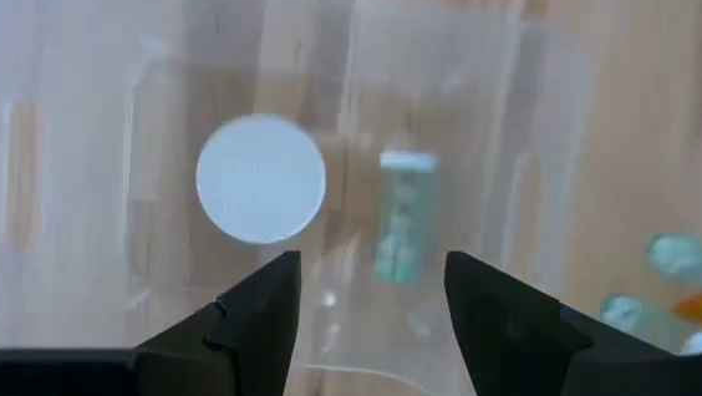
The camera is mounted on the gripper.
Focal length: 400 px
dist point column 635, row 268 to point column 324, row 264 (millimetres)	183
point column 111, row 182 distance from lens (millimetres)	214
point column 127, row 172 distance from lens (millimetres)	214
point column 324, row 264 camera distance (millimetres)	225
point column 111, row 182 distance from point column 142, row 127 (millimetres)	34
est. distance point column 116, row 201 to point column 127, row 172 (millimetres)	17
